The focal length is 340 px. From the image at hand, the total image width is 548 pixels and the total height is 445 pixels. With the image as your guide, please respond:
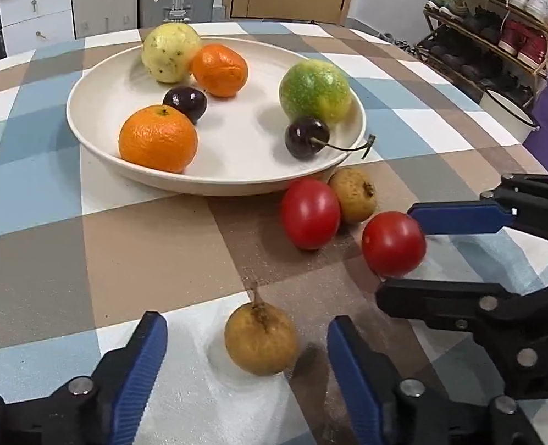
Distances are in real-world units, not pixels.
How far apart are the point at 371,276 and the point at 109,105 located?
0.231 m

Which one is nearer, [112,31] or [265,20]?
[112,31]

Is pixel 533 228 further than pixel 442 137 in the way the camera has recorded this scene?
No

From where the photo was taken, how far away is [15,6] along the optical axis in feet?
3.342

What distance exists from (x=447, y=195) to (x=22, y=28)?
190.0cm

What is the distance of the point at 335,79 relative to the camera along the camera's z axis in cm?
23.0

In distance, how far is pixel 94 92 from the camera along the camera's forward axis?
23.1 centimetres

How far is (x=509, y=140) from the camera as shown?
364 mm

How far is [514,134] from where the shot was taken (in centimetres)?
111.2

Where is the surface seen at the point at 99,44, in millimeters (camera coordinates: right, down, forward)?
(-219, -233, 350)

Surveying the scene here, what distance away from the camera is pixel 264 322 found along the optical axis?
0.124m

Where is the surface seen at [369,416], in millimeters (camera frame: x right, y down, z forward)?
(25, 47, 71)

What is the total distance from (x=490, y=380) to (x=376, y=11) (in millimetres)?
2702

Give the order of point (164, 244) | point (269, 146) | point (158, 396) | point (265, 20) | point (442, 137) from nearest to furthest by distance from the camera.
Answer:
point (158, 396) → point (164, 244) → point (269, 146) → point (442, 137) → point (265, 20)

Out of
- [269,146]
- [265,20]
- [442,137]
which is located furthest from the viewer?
[265,20]

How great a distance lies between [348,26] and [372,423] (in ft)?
9.627

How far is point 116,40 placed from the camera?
1.183ft

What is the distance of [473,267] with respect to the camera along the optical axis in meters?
0.193

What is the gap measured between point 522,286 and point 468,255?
0.180 ft

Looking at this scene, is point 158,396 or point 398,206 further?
point 398,206

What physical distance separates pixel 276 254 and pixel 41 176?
16.5cm

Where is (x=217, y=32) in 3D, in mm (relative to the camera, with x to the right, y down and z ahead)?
(-74, -265, 412)

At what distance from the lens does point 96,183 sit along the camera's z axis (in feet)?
0.633
